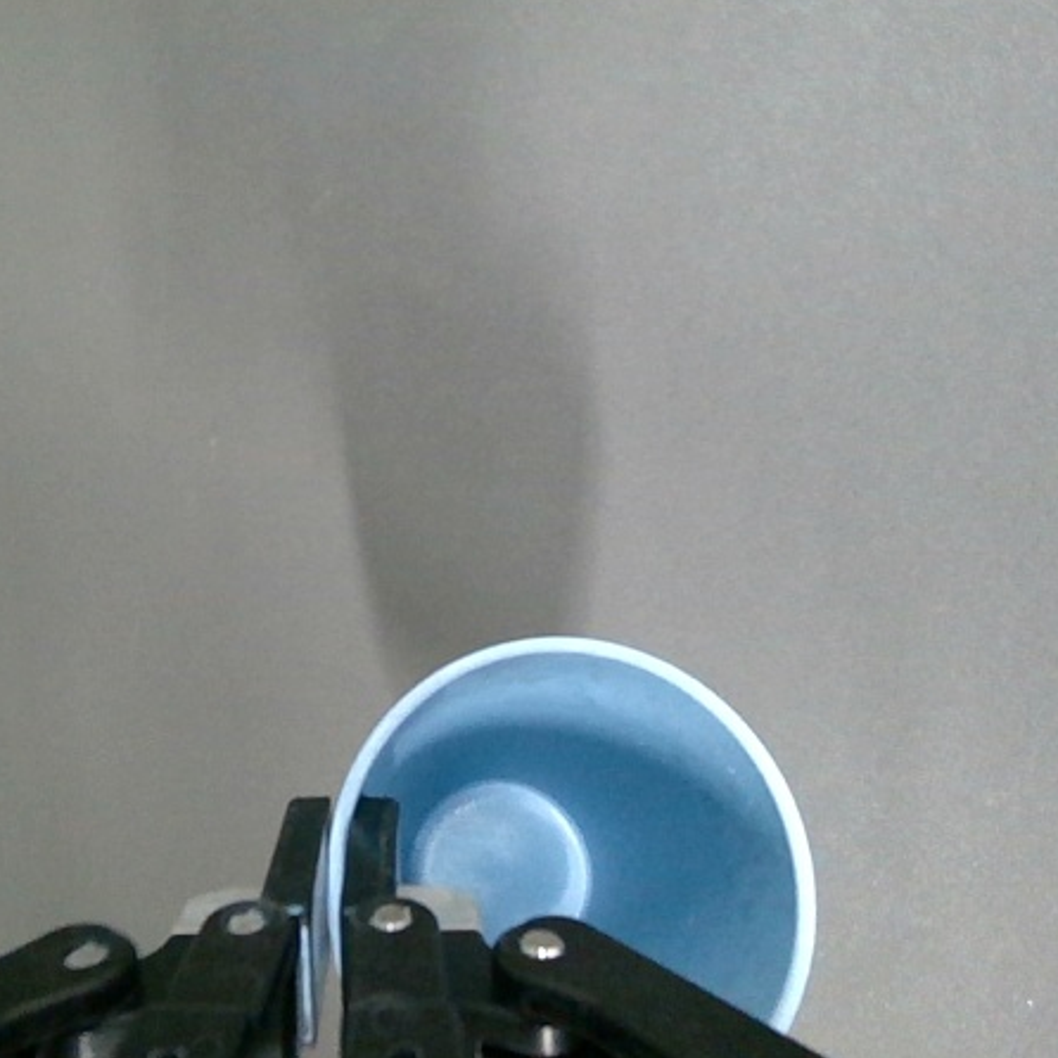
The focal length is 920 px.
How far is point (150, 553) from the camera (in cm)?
33.1
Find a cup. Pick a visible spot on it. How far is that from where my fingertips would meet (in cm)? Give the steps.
Where the fingertips would meet: at (345, 893), depth ≈ 16.4 cm
Cup: at (568, 774), depth ≈ 20.5 cm
Ahead = object depth - fingertip depth = 20.5 - 16.4 = 4.1 cm
Right of the fingertips ≈ 4.7 cm
Down from the fingertips ≈ -1.1 cm
Distance = sqrt(ahead^2 + right^2 + down^2) = sqrt(4.1^2 + 4.7^2 + (-1.1)^2) = 6.3 cm
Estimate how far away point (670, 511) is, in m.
0.282
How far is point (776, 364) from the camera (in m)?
0.268
